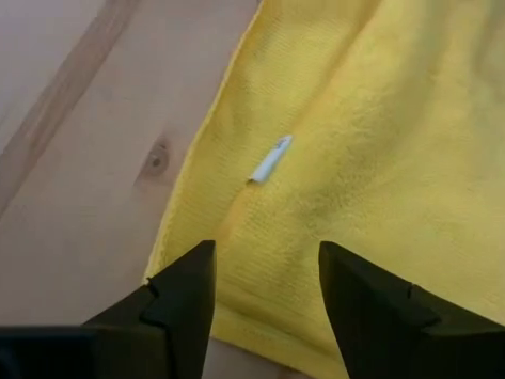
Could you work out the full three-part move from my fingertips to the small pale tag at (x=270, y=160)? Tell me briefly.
Should be 0.3 cm to the right, 2.3 cm up and 3.1 cm forward.

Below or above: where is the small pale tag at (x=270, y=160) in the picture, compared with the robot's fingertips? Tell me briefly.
In the picture, the small pale tag at (x=270, y=160) is above the robot's fingertips.

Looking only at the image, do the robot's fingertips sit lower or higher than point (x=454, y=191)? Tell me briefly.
The robot's fingertips are lower in the image.

